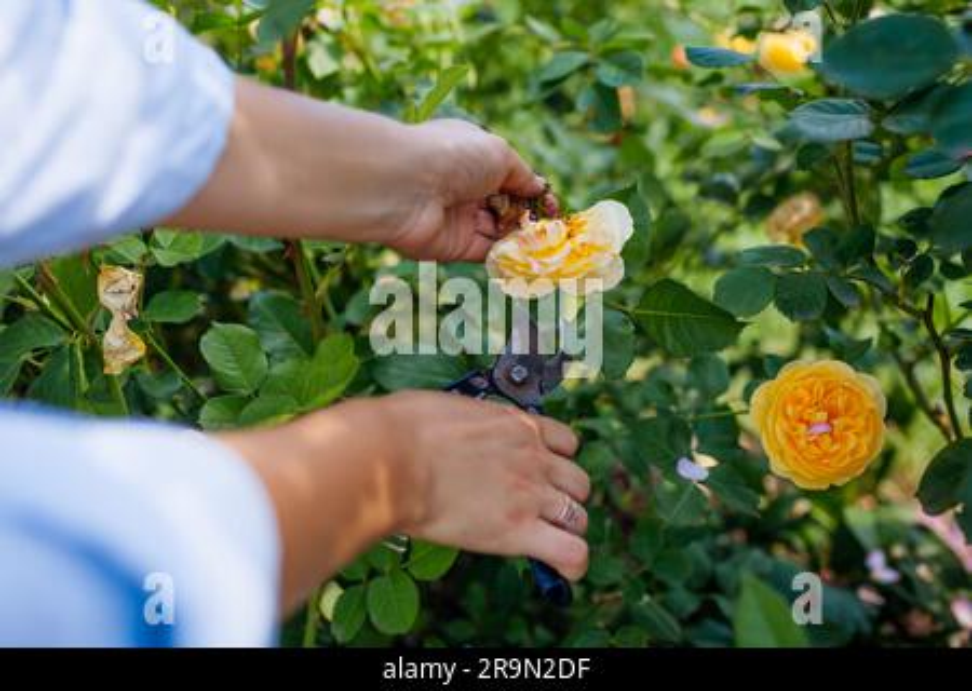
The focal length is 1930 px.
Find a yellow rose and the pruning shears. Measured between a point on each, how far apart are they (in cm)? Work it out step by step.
Yellow rose: pixel (564, 253), depth ≈ 112.1 cm
Pruning shears: pixel (525, 394), depth ≈ 114.8 cm
Difference across the image ≈ 8.5 cm
Depth difference = 114.8 − 112.1 = 2.7 cm
Total distance = √(difference across the image² + depth difference²) = √(8.5² + 2.7²) = 8.9 cm
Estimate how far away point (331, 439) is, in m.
0.905
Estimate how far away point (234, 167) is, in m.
1.027
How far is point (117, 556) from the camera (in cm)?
81.9
